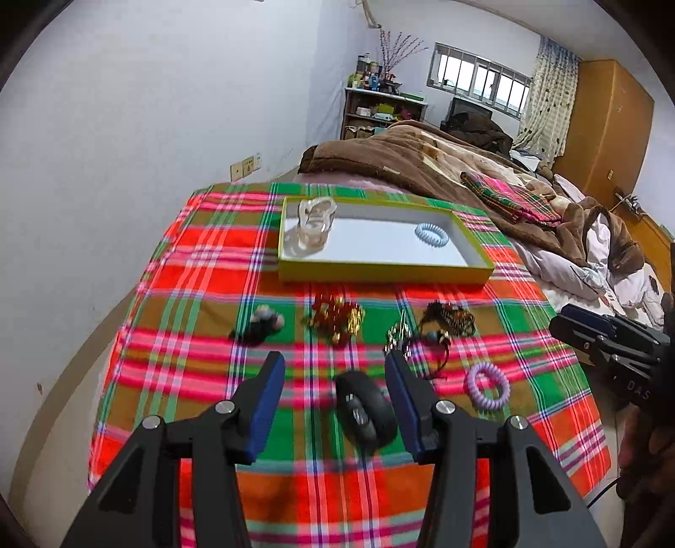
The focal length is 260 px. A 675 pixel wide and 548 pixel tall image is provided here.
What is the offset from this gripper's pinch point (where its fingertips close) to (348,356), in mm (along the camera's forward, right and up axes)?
(98, 14, -25)

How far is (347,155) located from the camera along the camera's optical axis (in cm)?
56.1

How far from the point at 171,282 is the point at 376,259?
0.254 meters

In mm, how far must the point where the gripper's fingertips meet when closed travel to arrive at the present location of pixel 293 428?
89

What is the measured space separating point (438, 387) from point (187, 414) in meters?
0.216

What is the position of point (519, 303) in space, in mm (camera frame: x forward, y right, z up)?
(300, 264, -19)

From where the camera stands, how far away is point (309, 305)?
0.263 meters

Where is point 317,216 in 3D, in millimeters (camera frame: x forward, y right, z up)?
(325, -21, 95)

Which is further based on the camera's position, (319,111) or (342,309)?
(319,111)

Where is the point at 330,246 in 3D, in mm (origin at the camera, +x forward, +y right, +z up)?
(334, -4, 56)

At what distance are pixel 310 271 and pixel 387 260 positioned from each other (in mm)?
112

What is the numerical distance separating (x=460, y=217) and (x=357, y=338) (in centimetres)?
36.5

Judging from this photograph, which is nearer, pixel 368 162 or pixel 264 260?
pixel 264 260

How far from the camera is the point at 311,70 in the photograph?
1.252 meters

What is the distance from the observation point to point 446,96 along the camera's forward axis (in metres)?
1.844

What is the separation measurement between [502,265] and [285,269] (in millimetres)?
340

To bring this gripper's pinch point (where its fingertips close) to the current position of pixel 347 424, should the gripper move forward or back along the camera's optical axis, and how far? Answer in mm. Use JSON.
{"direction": "forward", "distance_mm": 51}

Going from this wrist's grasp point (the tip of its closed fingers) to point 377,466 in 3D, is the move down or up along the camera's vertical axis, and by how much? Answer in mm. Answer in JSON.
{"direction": "down", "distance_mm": 96}

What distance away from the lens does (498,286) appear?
12.54 inches

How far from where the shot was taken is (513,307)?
292 millimetres

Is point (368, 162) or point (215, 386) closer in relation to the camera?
point (215, 386)

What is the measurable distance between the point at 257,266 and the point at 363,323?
0.140 meters

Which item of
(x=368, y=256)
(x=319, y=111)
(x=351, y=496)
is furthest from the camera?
(x=319, y=111)

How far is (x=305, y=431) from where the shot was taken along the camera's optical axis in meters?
0.176

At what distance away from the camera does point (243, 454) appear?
61mm

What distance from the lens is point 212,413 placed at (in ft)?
0.234

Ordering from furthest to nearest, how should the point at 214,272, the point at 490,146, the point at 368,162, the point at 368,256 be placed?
the point at 490,146
the point at 368,162
the point at 368,256
the point at 214,272
